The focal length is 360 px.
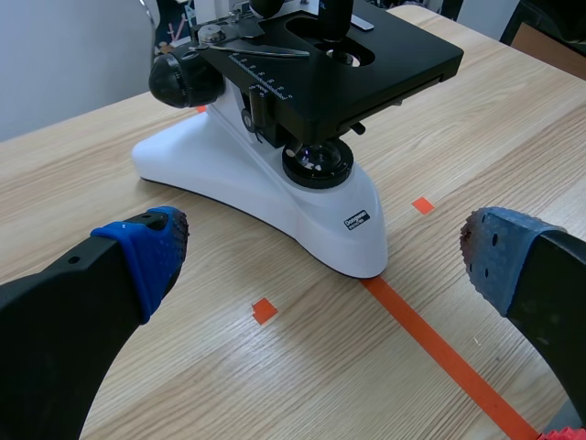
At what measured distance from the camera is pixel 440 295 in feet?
1.104

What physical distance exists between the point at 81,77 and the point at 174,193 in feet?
3.671

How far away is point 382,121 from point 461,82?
180 mm

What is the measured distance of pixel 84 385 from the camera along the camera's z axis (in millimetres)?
76

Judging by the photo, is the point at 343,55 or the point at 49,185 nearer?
the point at 343,55

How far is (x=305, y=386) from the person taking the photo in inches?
11.19

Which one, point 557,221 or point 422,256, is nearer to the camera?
point 422,256

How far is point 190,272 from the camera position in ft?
1.131

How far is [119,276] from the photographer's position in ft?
0.287

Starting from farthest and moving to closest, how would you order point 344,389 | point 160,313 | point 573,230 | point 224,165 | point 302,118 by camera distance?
point 573,230, point 224,165, point 160,313, point 344,389, point 302,118

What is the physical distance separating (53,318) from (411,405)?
277 mm

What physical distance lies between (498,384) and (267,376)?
18.7cm

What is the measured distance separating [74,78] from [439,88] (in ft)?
3.957

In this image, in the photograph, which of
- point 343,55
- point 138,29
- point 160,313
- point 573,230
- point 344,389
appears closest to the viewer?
point 343,55

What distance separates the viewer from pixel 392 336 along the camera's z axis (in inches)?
12.23

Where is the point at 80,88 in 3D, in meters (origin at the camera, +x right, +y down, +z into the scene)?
(-0.750, -0.479, 1.237)

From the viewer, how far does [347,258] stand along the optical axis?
31.9 centimetres

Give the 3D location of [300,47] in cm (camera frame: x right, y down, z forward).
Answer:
(0.3, -12.1, 24.1)

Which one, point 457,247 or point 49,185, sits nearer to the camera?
point 457,247

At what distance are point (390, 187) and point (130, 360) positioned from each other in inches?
12.51

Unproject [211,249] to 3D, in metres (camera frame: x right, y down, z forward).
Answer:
(-0.084, 0.023, 0.362)

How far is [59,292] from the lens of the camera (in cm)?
6.9

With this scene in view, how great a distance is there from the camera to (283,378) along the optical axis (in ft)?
0.944
